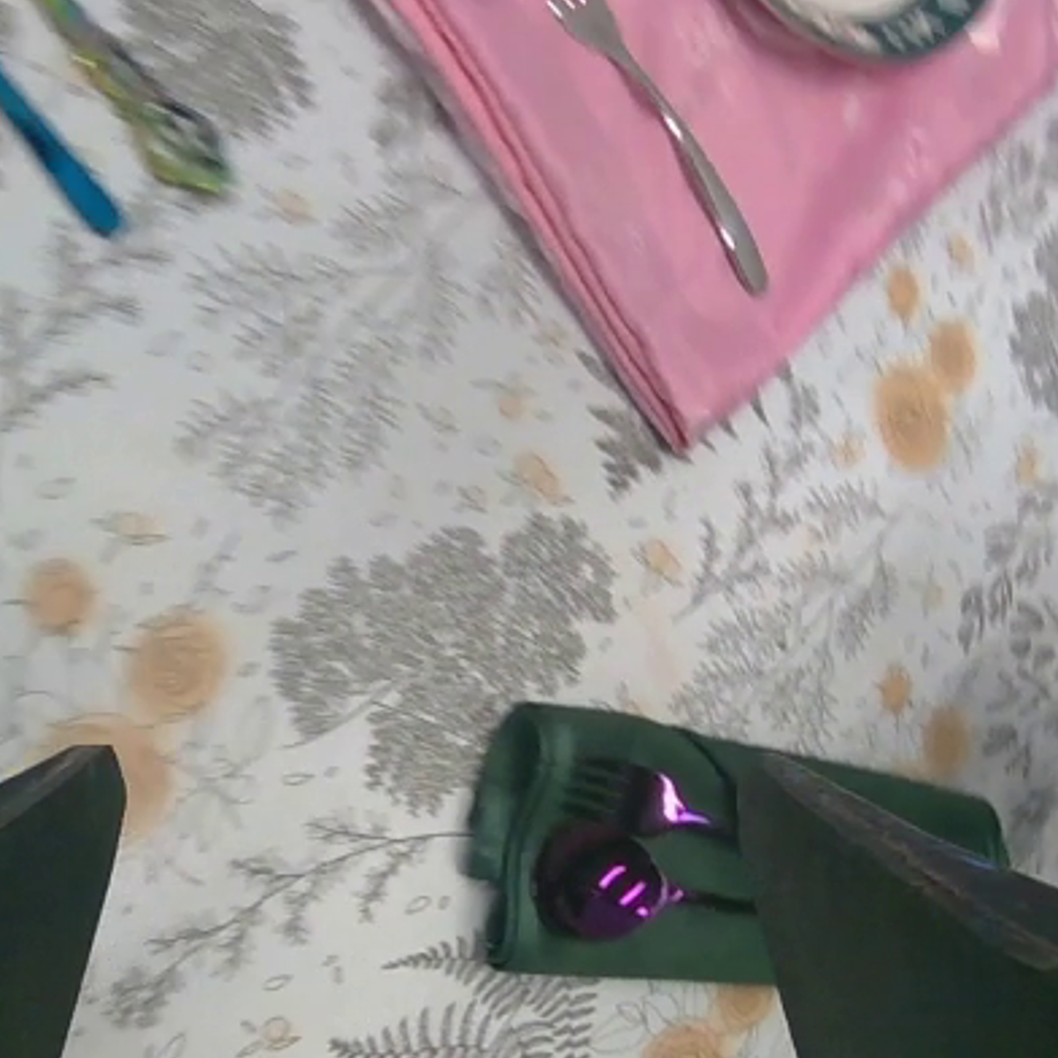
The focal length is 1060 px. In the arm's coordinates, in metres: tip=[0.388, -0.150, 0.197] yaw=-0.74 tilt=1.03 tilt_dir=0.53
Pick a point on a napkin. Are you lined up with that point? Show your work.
Napkin: at (829, 152)
Going straight down, the gripper lands at: (159, 752)
Error right in the picture ≈ 0.262 m
Error up in the picture ≈ 0.245 m
Picture right, in the arm's axes = (cos(yaw), sin(yaw)) = (cos(-0.74), sin(-0.74)) = (0.738, -0.674)
Picture up, in the arm's axes = (-sin(yaw), cos(yaw)) = (0.674, 0.738)
Move = error right × picture right + error up × picture up = 0.262 × (0.738, -0.674) + 0.245 × (0.674, 0.738) = (0.358, 0.004) m
New position = tip + move = (0.388, -0.150) + (0.358, 0.004) = (0.746, -0.146) m
Length of the move = √(0.358² + 0.004²) = 0.358 m
Lined up (within 0.02 m)? 0.358 ≥ 0.02, so no
